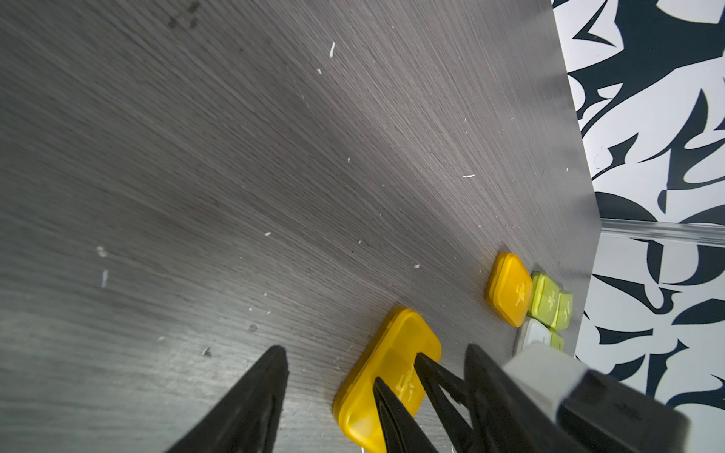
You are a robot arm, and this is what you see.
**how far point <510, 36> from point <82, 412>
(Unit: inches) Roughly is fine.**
Straight line: 19in.

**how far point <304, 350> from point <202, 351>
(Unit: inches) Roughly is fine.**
Straight line: 2in.

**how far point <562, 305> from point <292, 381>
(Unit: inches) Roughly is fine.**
Straight line: 20in.

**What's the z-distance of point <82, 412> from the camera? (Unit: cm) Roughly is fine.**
10cm.

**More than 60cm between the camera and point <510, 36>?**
No

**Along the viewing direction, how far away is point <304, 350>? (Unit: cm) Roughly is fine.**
The depth is 17cm.

